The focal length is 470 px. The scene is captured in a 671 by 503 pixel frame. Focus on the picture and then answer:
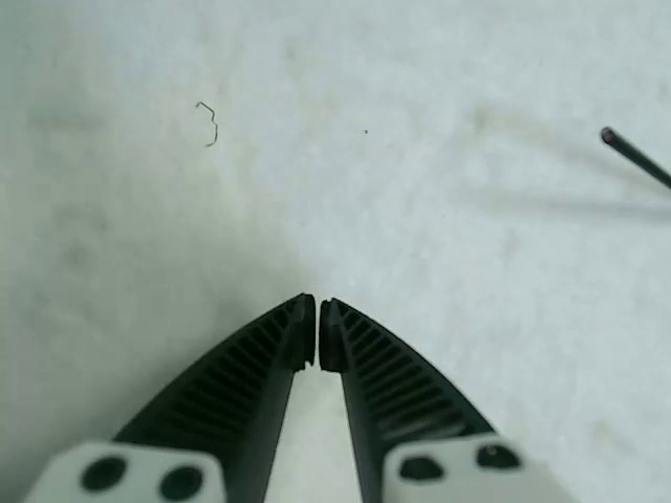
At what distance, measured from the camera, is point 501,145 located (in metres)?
0.152

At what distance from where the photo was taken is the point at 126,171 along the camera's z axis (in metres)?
0.139

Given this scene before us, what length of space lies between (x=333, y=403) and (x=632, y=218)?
0.112 metres

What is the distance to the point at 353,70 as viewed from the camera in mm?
149

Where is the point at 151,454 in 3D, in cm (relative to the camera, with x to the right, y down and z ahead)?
(-2.8, 3.3, 7.4)

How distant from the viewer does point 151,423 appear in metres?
0.085

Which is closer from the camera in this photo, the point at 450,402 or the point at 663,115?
the point at 450,402

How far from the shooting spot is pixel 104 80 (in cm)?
14.0

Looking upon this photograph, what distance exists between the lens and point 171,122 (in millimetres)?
141

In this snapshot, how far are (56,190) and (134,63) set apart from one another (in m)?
0.043

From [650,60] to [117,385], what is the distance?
7.84 inches

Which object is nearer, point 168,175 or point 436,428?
point 436,428

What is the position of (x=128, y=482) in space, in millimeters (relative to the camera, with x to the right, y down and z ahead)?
(-29, 34, 69)

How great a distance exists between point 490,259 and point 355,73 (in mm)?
71

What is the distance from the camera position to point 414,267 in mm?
144

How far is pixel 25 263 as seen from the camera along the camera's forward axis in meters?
0.133

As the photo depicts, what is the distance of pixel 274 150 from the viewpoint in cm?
14.4

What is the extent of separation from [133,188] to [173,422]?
7.7 centimetres

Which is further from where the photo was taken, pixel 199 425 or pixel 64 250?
pixel 64 250

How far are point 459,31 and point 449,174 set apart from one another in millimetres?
48

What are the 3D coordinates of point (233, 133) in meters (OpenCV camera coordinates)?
(-0.029, -0.033, 0.143)
